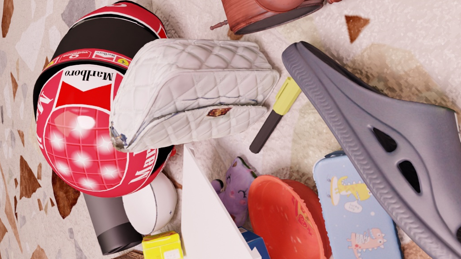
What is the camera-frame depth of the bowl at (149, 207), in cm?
71.5
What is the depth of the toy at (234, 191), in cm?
57.2
